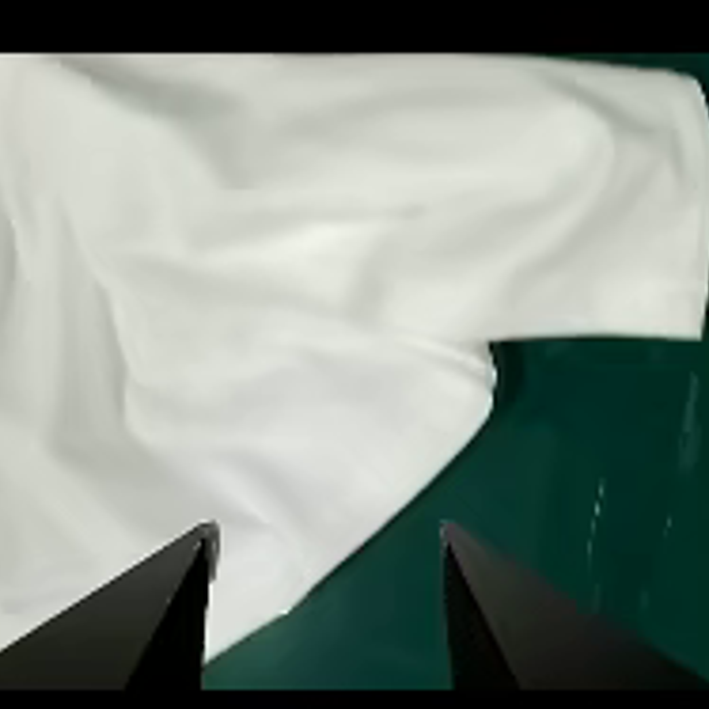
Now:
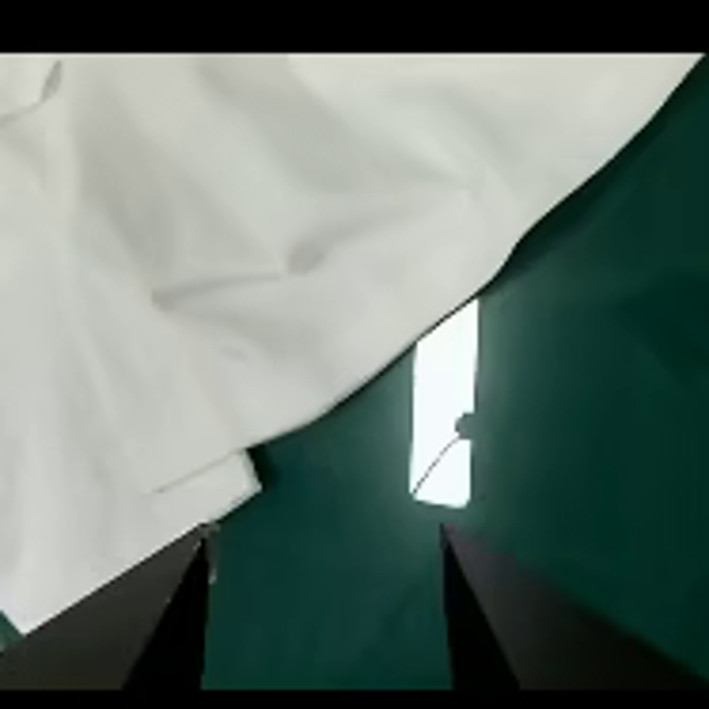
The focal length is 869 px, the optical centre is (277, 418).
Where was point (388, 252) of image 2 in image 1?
[235, 579]
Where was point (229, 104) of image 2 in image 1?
[103, 449]
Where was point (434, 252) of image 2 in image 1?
[272, 583]
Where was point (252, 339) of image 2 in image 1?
hidden
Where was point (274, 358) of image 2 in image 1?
hidden
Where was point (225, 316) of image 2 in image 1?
hidden
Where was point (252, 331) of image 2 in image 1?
hidden
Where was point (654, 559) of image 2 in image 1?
out of view
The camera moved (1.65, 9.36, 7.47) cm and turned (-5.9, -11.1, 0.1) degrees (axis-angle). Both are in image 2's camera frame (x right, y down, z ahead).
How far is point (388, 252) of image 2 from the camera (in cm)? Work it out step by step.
Same point in image 1: (235, 579)
Lens distortion: small
Corrected for the turn = (235, 579) rotated by (5.9, 11.1, -0.1) degrees = (404, 489)
Disparity in y = 489 - 252 = 237 px
Pixels from centre = 489 - 418 = 71 px
Depth = (focal length · move down - pixels from centre · move ahead) / disparity = (869 · 9.36 - 71 · 7.47) / 237 = (8133.84 - 530.37) / 237 = 7603.47 / 237 = 32.1 cm
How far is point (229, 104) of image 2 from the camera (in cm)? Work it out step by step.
Same point in image 1: (103, 449)
Lens distortion: small
Corrected for the turn = (103, 449) rotated by (5.9, 11.1, -0.1) degrees = (274, 360)
Disparity in y = 360 - 104 = 256 px
Pixels from centre = 360 - 418 = -58 px
Depth = (focal length · move down - pixels from centre · move ahead) / disparity = (869 · 9.36 - (-58) · 7.47) / 256 = (8133.84 - (-433.26)) / 256 = 8567.1 / 256 = 33.5 cm
